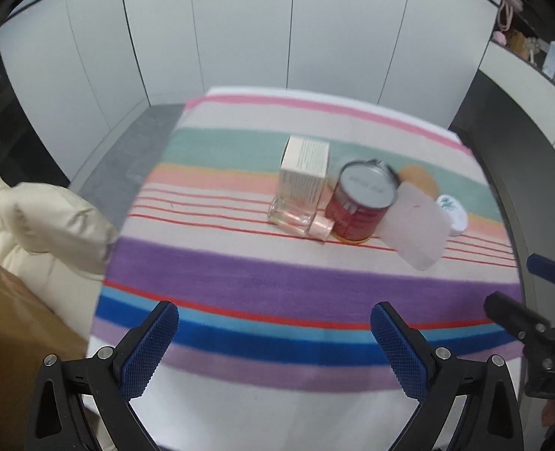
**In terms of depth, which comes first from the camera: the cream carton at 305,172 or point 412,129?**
the cream carton at 305,172

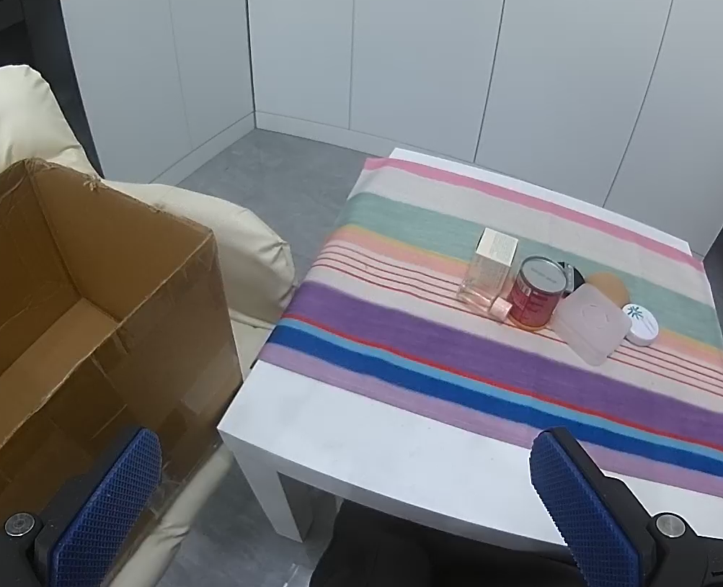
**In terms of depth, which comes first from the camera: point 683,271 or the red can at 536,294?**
the red can at 536,294

